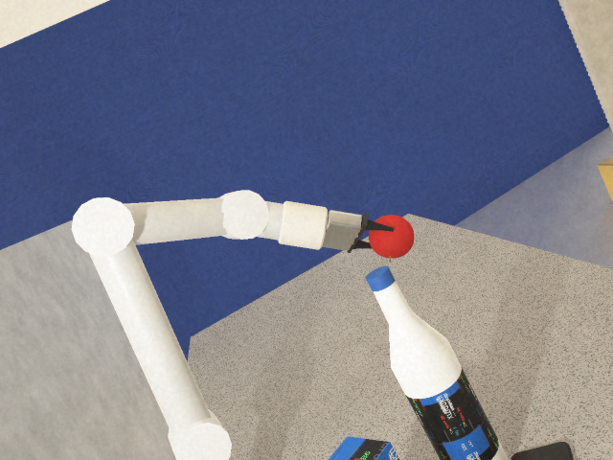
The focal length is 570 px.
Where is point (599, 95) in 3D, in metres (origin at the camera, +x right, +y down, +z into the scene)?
(0.883, -0.406, 1.718)

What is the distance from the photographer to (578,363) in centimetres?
82.9

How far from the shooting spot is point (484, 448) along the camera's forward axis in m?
0.677

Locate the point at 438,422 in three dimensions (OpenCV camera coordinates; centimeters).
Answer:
(15.4, 22.5, 67.0)

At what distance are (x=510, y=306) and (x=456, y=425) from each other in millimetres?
479

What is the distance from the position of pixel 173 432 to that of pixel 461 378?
1.358 ft

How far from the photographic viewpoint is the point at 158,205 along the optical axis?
83.1 cm

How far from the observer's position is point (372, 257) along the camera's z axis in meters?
1.835

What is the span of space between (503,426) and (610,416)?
13.9cm

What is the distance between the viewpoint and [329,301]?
1.642 meters

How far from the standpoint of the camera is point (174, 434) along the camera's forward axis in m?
0.819

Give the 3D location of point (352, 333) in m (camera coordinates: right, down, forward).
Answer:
(0.109, 0.242, 1.349)

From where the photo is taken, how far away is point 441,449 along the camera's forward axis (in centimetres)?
68.9

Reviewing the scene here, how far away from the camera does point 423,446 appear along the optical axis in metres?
0.835

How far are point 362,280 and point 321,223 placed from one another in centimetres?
78.7

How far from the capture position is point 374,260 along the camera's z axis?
5.876 feet

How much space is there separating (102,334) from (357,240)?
0.823m

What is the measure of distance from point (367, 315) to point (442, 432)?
73.0 cm
